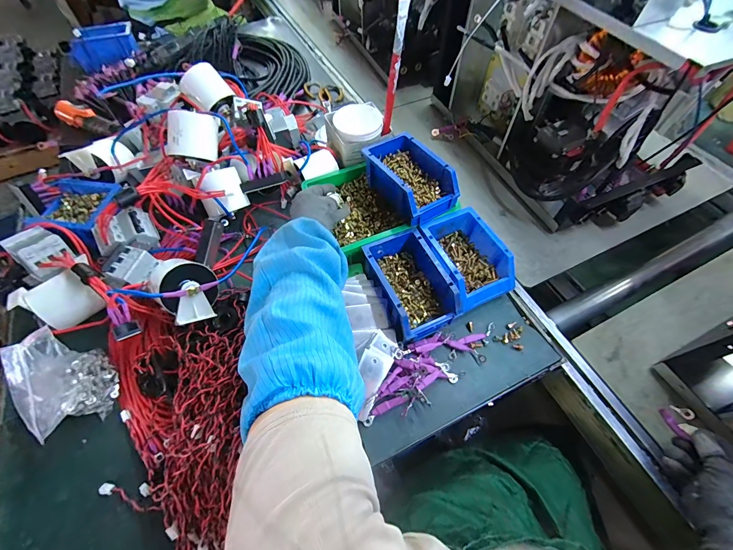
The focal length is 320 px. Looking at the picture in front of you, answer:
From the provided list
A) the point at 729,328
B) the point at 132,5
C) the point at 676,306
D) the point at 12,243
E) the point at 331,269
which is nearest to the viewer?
the point at 331,269

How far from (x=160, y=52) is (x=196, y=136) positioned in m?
0.48

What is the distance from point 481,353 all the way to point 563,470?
0.24 metres

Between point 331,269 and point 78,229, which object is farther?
point 78,229

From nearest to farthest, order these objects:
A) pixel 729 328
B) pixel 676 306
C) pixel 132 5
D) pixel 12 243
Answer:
pixel 729 328 → pixel 12 243 → pixel 676 306 → pixel 132 5

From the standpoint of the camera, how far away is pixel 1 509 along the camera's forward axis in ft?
1.29

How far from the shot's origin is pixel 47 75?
68.52 inches

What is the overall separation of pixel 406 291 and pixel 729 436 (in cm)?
48.3

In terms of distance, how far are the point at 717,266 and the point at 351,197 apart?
2.247 ft

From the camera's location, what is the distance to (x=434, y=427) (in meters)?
0.45

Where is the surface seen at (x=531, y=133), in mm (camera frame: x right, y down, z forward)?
(336, -288, 656)

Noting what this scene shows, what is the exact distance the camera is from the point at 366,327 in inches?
19.59

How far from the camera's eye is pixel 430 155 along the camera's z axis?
55.6 centimetres

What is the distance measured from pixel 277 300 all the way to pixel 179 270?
0.23m

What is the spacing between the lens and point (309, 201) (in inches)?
18.90

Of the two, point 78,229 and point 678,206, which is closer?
point 78,229

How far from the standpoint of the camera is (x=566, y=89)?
0.55 metres

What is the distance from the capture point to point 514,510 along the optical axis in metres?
0.47

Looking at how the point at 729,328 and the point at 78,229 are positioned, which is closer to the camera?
the point at 729,328

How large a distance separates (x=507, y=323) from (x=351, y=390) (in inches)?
13.93

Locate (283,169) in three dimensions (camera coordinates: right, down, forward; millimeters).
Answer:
(-160, -203, 619)

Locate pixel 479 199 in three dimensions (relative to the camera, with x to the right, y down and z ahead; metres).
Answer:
(0.247, -0.165, 0.703)

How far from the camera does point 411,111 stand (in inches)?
34.12
